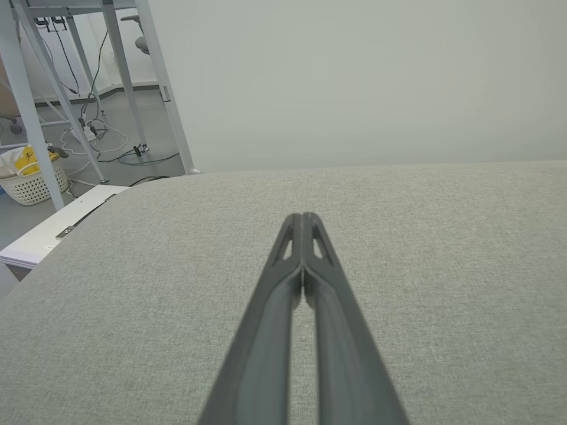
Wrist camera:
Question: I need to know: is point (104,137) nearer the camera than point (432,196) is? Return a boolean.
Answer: false

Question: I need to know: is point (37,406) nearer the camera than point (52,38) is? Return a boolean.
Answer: true

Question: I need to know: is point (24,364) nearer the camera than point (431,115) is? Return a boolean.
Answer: true

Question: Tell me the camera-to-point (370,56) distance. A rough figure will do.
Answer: ~56 cm

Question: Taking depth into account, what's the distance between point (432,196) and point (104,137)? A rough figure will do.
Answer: ~206 cm

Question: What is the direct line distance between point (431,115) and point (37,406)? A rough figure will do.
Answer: ~74 cm

